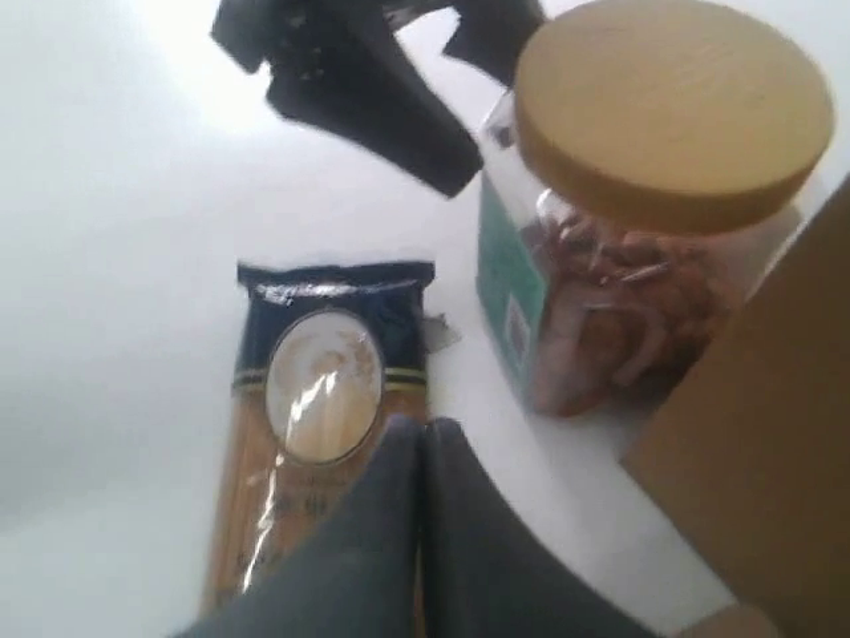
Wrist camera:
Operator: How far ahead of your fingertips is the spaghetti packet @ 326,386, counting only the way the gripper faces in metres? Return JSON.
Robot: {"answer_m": 0.152}
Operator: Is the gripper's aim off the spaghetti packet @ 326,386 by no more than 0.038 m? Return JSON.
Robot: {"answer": false}
